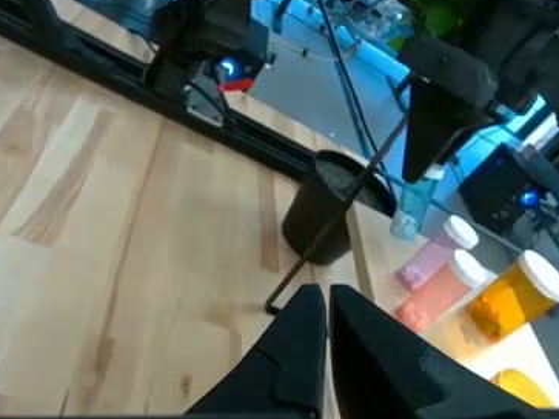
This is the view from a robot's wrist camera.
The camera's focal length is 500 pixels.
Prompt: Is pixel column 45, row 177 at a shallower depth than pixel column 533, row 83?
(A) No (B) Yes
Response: A

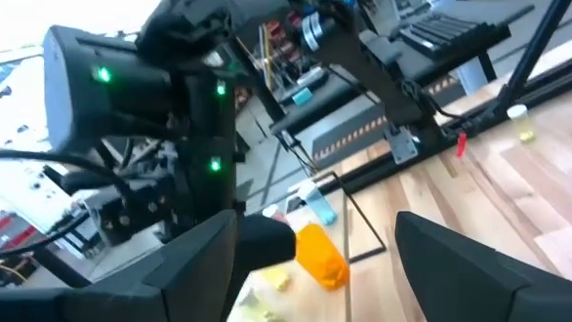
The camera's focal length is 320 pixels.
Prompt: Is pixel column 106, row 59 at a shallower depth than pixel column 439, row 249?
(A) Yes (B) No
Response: B

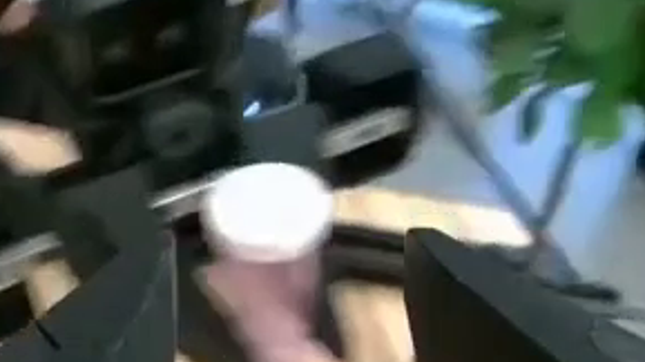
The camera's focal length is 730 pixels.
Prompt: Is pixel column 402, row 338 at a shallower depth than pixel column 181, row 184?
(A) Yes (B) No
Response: B

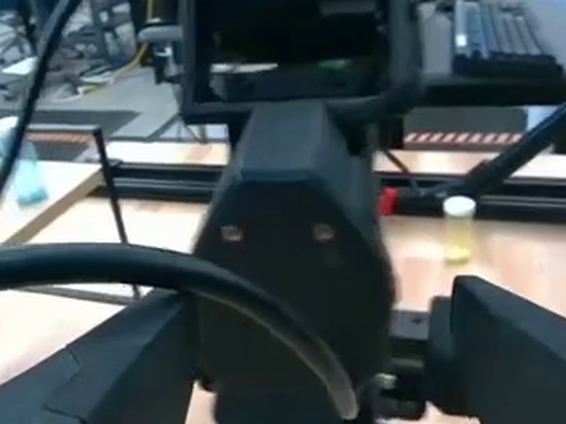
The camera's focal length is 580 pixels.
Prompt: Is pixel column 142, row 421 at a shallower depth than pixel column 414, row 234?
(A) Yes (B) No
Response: A

